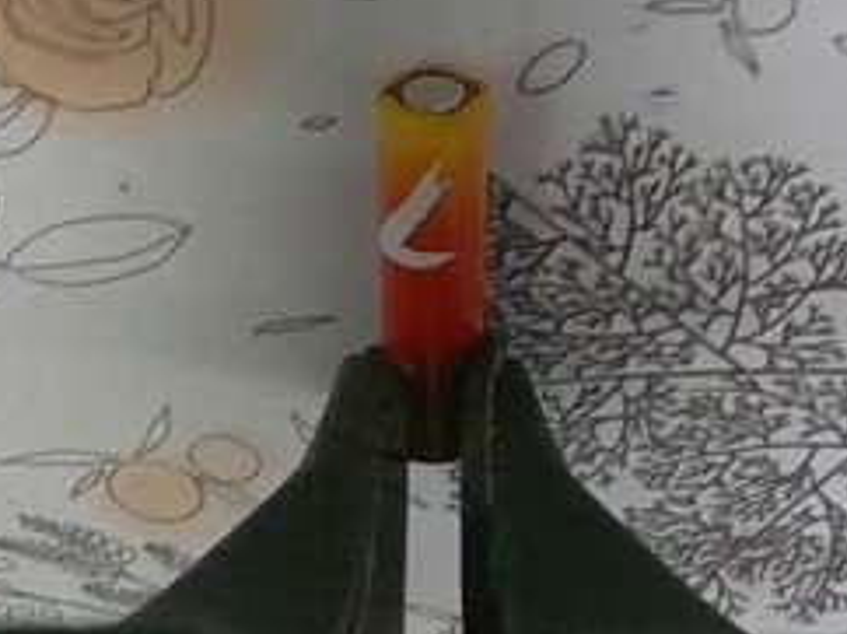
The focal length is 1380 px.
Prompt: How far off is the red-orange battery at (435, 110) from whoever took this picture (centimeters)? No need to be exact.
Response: 13 cm

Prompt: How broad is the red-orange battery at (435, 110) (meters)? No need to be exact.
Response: 0.01 m

